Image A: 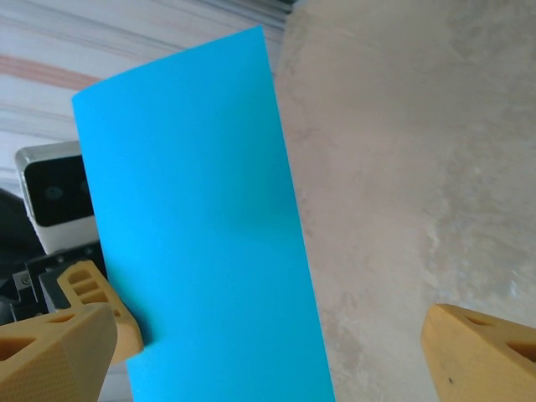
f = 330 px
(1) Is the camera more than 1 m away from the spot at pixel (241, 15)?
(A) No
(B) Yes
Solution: (A)
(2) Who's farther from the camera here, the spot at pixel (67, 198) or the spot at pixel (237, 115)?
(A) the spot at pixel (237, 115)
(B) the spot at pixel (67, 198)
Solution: (B)
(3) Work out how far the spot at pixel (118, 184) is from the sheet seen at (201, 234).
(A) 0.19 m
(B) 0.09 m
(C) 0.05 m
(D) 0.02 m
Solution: (C)
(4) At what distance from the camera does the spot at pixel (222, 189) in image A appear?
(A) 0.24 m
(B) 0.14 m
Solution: (B)
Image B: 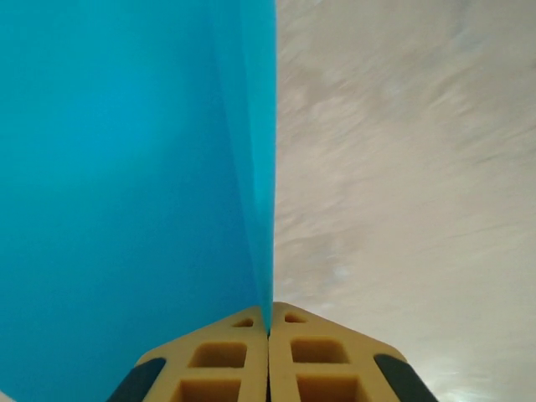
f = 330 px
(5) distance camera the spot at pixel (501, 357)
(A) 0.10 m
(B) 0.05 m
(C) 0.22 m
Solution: (C)
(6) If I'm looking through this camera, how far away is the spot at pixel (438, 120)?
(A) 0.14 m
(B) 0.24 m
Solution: (B)
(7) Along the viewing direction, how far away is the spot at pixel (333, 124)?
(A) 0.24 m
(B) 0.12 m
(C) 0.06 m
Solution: (A)
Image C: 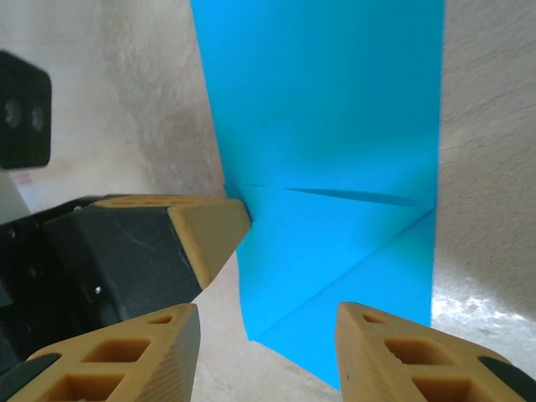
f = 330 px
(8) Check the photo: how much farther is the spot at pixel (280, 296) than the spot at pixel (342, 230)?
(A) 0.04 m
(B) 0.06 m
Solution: (A)
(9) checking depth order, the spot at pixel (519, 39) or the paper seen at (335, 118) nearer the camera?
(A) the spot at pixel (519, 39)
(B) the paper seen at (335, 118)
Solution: (A)
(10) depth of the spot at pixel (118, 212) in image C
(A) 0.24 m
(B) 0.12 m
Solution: (B)
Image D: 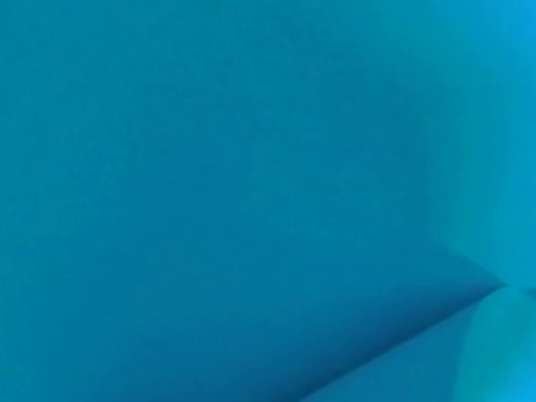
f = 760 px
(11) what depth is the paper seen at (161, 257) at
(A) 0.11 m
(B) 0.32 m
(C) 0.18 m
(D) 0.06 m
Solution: (D)
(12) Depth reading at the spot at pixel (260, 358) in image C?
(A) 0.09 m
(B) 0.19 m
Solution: (B)
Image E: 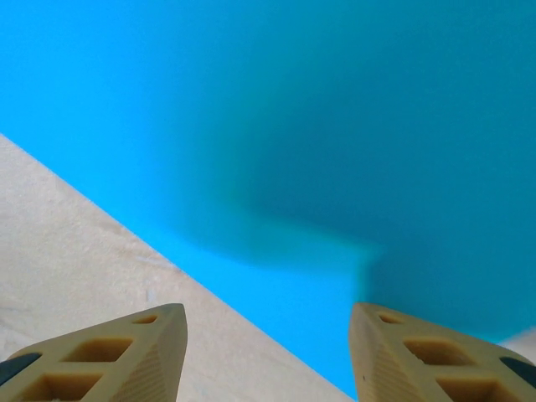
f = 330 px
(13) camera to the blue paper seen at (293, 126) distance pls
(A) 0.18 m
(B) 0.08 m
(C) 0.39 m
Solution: (B)
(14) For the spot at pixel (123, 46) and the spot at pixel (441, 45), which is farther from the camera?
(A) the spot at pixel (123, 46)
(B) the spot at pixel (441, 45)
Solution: (A)
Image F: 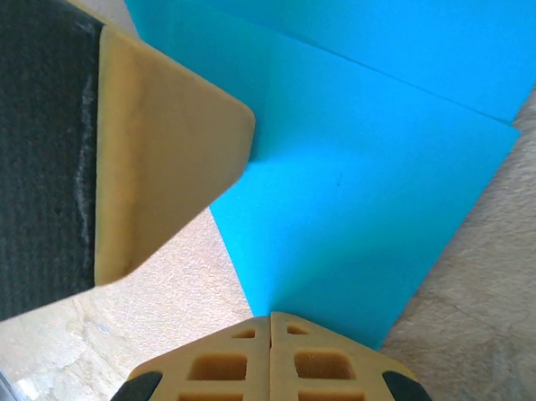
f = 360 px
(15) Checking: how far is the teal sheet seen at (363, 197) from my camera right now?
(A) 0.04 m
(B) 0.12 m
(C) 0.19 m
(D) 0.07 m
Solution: (D)
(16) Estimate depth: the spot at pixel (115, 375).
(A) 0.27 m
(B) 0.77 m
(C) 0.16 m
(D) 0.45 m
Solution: (C)
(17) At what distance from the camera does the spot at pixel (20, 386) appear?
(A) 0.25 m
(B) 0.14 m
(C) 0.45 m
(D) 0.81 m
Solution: (A)
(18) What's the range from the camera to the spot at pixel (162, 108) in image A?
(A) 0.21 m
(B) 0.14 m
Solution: (B)
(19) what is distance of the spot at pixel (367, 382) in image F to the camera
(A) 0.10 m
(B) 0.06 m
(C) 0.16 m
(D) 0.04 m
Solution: (B)
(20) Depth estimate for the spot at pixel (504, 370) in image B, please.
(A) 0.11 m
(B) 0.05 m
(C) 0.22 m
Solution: (C)
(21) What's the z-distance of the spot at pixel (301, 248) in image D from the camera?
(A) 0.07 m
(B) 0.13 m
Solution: (A)
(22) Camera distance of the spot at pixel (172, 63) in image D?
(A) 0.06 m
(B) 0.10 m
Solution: (A)
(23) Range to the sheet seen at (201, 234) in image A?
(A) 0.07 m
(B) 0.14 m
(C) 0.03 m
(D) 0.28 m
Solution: (B)
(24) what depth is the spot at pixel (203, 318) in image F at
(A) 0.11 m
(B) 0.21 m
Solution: (A)
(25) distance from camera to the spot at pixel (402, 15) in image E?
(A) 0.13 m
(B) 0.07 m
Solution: (B)
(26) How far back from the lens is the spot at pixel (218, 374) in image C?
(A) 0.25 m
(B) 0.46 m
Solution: (A)
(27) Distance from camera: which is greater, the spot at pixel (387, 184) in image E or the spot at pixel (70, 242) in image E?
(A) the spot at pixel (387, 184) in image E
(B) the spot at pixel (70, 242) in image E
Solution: (B)
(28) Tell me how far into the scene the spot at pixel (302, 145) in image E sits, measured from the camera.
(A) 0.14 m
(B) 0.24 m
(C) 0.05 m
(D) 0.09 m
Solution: (D)
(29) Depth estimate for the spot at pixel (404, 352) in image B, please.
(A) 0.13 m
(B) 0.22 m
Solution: (B)
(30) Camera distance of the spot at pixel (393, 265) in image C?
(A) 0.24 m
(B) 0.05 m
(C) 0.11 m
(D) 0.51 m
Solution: (C)
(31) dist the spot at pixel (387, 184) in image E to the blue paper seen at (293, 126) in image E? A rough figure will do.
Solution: 0.03 m
